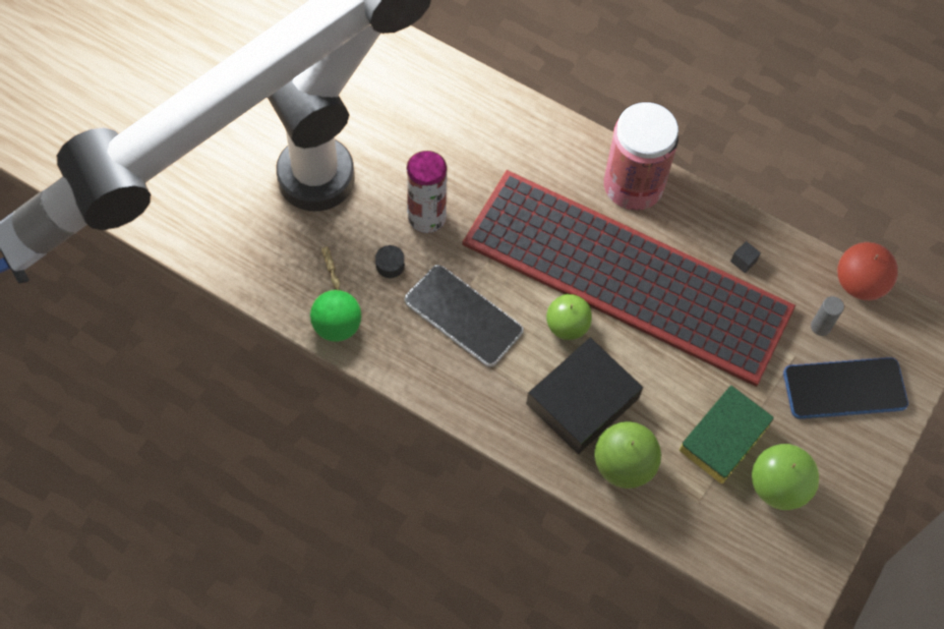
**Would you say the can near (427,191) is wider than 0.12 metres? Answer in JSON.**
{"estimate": false}

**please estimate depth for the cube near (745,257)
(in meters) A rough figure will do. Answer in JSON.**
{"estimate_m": 1.9}

